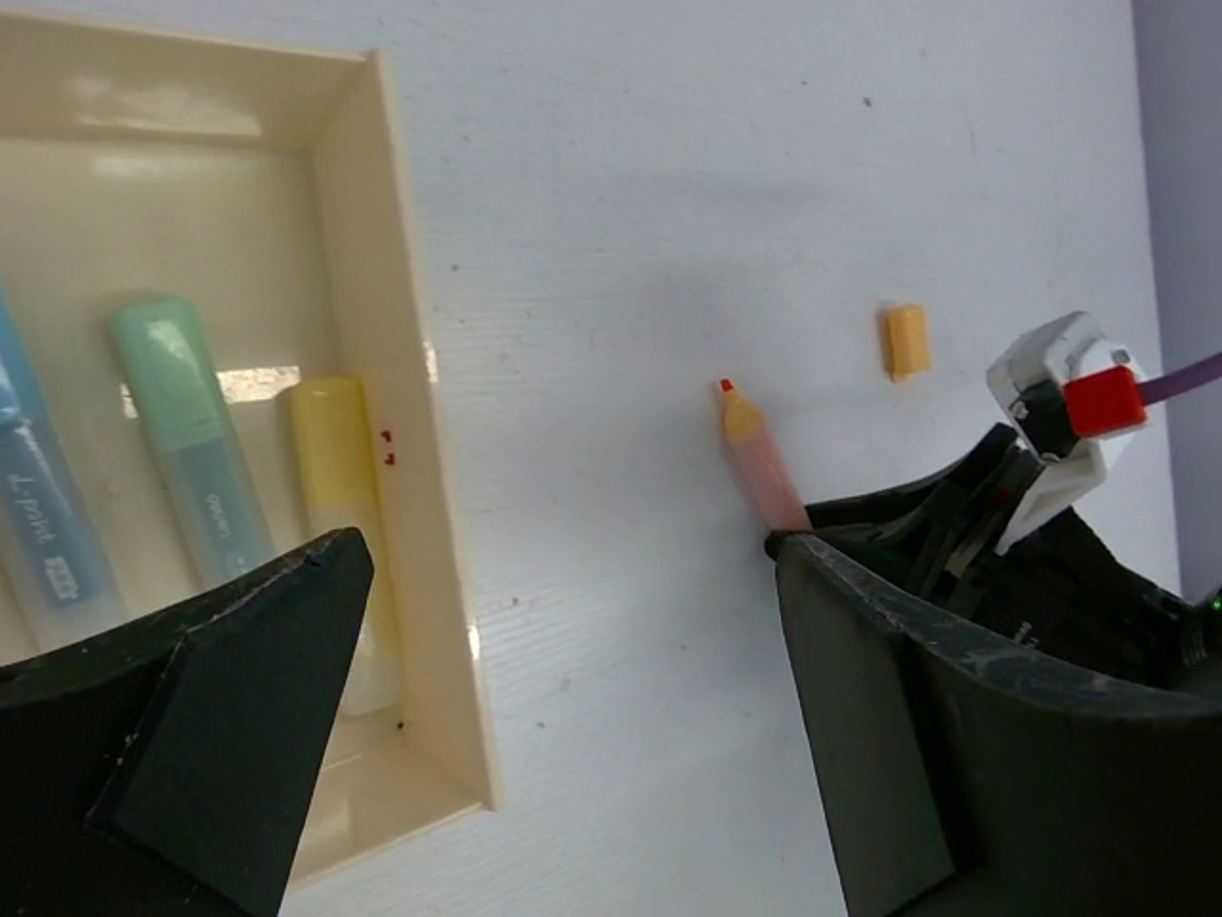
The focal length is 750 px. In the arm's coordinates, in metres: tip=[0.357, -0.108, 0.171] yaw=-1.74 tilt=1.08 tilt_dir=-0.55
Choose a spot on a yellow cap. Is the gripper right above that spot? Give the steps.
Yellow cap: at (325, 405)
Where the gripper would land: (352, 537)
Error right in the picture ≈ -0.016 m
Error up in the picture ≈ 0.045 m
Picture right, in the arm's axes = (cos(yaw), sin(yaw)) = (cos(-1.74), sin(-1.74)) = (-0.168, -0.986)
Picture up, in the arm's axes = (-sin(yaw), cos(yaw)) = (0.986, -0.168)
Move = error right · picture right + error up · picture up = -0.016 · (-0.168, -0.986) + 0.045 · (0.986, -0.168) = (0.047, 0.008) m
New position = tip + move = (0.357, -0.108) + (0.047, 0.008) = (0.404, -0.100) m
Distance to move = √(0.047² + 0.008²) = 0.048 m
Lined up (within 0.02 m)? 0.048 ≥ 0.02, so no
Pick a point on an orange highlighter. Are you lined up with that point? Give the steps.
Orange highlighter: at (753, 447)
Where the gripper would land: (352, 537)
Error right in the picture ≈ 0.202 m
Error up in the picture ≈ 0.044 m
Picture right, in the arm's axes = (cos(yaw), sin(yaw)) = (cos(-1.74), sin(-1.74)) = (-0.168, -0.986)
Picture up, in the arm's axes = (-sin(yaw), cos(yaw)) = (0.986, -0.168)
Move = error right · picture right + error up · picture up = 0.202 · (-0.168, -0.986) + 0.044 · (0.986, -0.168) = (0.009, -0.207) m
New position = tip + move = (0.357, -0.108) + (0.009, -0.207) = (0.366, -0.315) m
Distance to move = √(0.009² + (-0.207)²) = 0.207 m
Lined up (within 0.02 m)? 0.207 ≥ 0.02, so no
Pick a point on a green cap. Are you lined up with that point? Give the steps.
Green cap: at (159, 335)
Where the gripper would land: (352, 537)
Error right in the picture ≈ -0.066 m
Error up in the picture ≈ 0.063 m
Picture right, in the arm's axes = (cos(yaw), sin(yaw)) = (cos(-1.74), sin(-1.74)) = (-0.168, -0.986)
Picture up, in the arm's axes = (-sin(yaw), cos(yaw)) = (0.986, -0.168)
Move = error right · picture right + error up · picture up = -0.066 · (-0.168, -0.986) + 0.063 · (0.986, -0.168) = (0.073, 0.054) m
New position = tip + move = (0.357, -0.108) + (0.073, 0.054) = (0.430, -0.054) m
Distance to move = √(0.073² + 0.054²) = 0.091 m
Lined up (within 0.02 m)? 0.091 ≥ 0.02, so no
